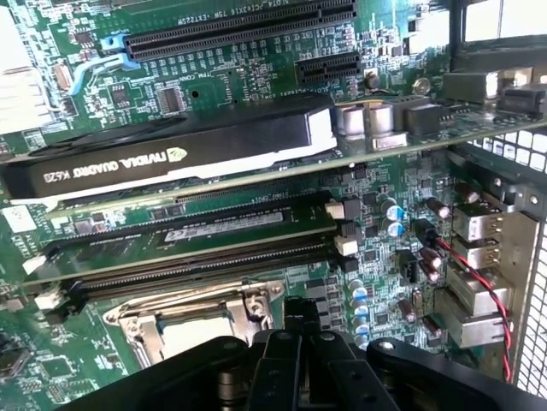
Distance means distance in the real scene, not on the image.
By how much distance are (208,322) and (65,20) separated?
0.153m

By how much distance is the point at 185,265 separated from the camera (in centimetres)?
17.3

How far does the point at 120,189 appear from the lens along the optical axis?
3.47 inches

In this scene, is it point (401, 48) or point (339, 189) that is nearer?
point (401, 48)

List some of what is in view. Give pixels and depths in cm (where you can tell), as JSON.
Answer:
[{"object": "red wire", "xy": [490, 288]}, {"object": "metal-framed socket", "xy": [191, 321], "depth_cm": 18.4}, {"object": "black graphics card", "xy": [170, 149], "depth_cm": 8.3}]

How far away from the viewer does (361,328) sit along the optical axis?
191 millimetres

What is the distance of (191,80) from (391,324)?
0.572 ft

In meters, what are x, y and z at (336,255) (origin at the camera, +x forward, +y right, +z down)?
(0.167, 0.031, 0.023)

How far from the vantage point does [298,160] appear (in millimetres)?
88

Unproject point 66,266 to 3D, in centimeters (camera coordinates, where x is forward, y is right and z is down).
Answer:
(14.4, -9.0, 2.5)

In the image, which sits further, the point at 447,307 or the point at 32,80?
the point at 447,307

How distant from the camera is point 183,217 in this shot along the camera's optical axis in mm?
166

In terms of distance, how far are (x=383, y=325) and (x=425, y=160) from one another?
103mm

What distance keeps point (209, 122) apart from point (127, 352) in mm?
168

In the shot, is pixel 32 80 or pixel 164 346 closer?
pixel 32 80

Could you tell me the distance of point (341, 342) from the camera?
0.106m

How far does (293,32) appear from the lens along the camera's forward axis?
13.6cm

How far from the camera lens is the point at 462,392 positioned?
79 mm
